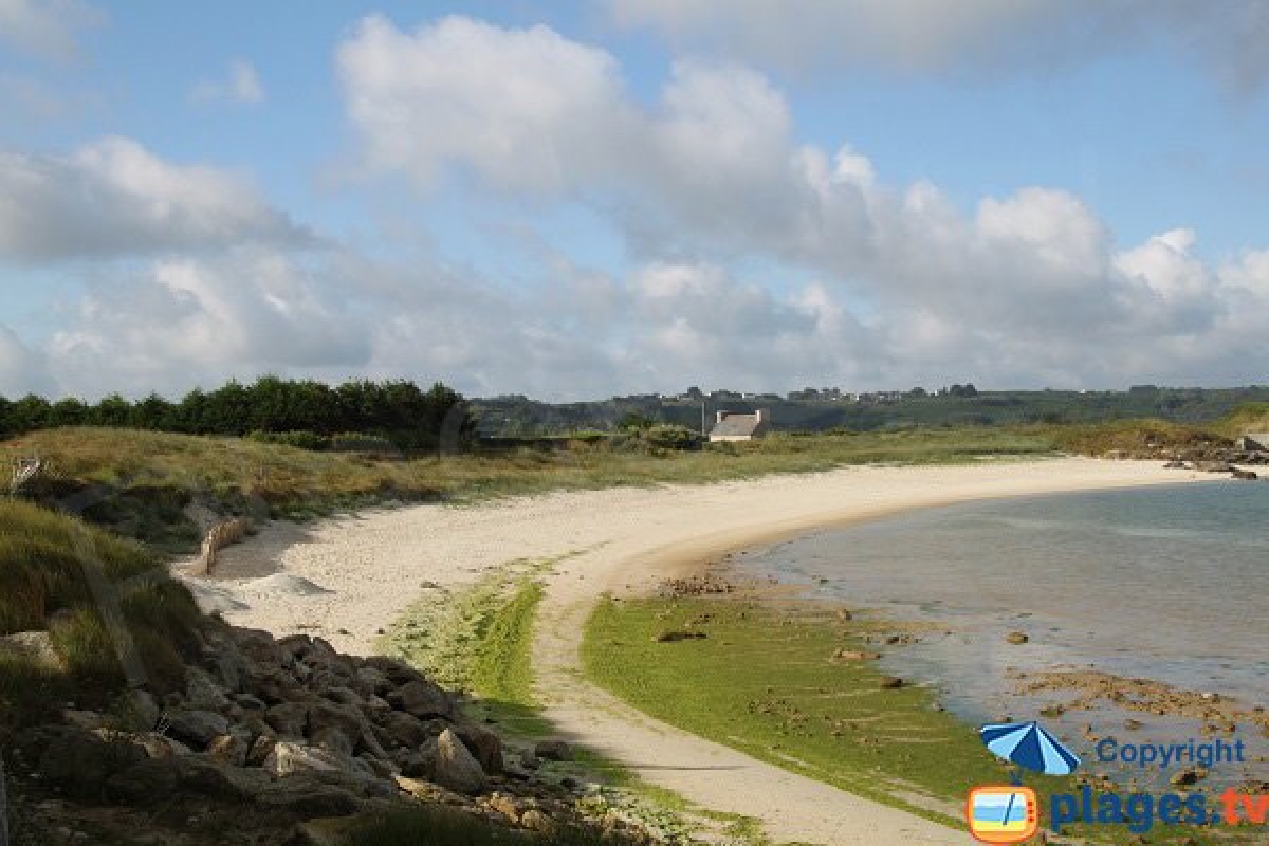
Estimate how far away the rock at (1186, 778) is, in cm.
1132.8
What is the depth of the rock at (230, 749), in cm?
853.1
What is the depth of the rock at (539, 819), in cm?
818.8
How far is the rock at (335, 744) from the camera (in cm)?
955.1
